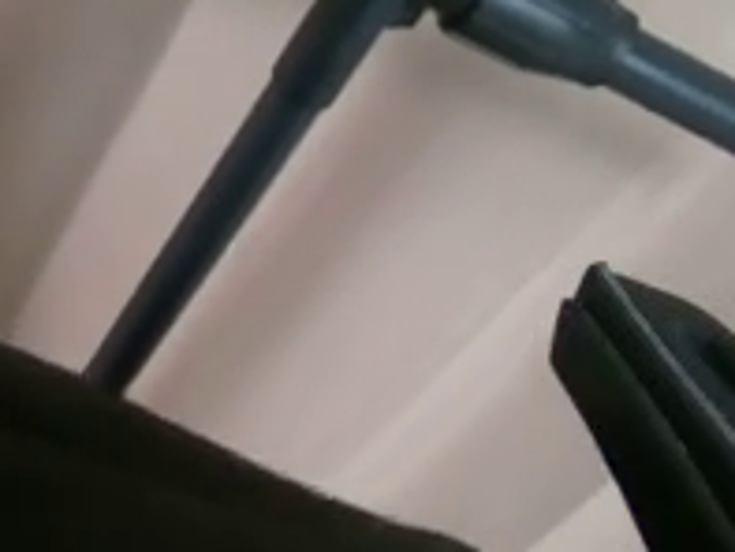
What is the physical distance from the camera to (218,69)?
652 mm

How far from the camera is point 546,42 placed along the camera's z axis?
1.279ft

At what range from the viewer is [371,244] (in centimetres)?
75.2

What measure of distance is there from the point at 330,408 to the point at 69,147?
10.66 inches

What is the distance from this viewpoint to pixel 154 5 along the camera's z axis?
0.628 metres

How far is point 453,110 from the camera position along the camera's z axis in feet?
2.264

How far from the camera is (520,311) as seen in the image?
784 mm

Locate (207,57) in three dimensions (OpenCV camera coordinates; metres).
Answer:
(-0.086, -0.116, 0.643)

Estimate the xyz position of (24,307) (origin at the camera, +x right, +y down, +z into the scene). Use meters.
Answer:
(-0.222, 0.019, 0.762)

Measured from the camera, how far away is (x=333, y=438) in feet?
2.840

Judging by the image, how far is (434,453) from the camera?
0.876 m

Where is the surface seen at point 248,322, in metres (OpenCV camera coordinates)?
(-0.079, 0.029, 0.793)

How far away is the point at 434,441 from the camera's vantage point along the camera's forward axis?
2.842 feet
